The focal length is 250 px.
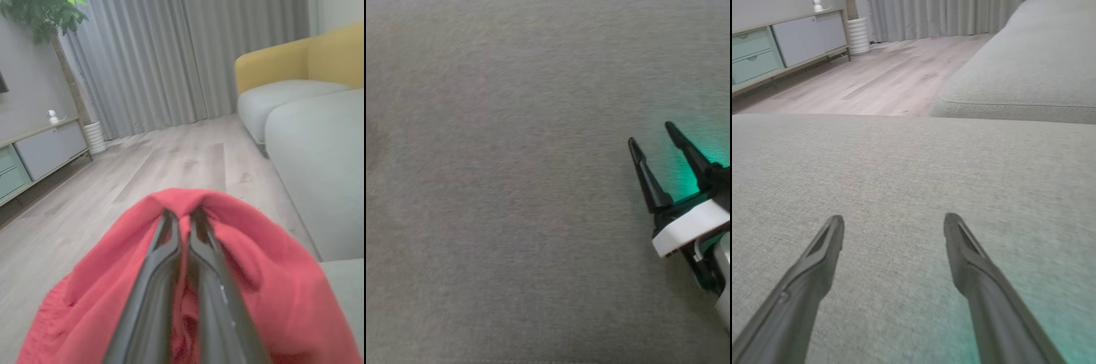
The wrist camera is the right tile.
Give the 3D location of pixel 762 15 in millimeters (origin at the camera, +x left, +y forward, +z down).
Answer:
(1360, 2196, -1505)

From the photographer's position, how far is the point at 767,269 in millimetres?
126

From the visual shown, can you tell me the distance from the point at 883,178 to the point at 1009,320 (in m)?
0.137

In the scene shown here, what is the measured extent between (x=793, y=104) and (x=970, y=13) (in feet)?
8.271

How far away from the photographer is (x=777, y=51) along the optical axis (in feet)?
6.619

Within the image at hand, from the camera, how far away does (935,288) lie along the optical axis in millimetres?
109

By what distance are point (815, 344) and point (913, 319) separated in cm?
4.2

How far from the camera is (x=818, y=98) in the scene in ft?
5.965

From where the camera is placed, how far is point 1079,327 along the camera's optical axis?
92mm

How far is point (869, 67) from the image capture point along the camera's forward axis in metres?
2.428

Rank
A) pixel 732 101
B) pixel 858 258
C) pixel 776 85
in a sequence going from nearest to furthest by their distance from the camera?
1. pixel 858 258
2. pixel 732 101
3. pixel 776 85

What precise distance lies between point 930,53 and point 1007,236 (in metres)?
2.835

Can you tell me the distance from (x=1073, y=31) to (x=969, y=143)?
2.051ft

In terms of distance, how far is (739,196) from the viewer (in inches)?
7.40

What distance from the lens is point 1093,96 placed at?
38.7 centimetres

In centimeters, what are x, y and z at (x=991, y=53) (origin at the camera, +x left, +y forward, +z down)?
(-17.7, 61.6, -29.6)

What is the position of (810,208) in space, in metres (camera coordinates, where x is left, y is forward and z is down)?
(0.071, 0.165, 0.018)

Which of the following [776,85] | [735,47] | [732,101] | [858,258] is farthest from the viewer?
[776,85]

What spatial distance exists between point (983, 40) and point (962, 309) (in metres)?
3.219

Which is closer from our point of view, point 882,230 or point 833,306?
point 833,306

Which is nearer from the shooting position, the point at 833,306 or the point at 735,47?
the point at 833,306

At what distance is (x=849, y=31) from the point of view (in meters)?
2.885

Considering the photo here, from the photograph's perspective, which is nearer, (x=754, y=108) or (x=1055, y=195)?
(x=1055, y=195)
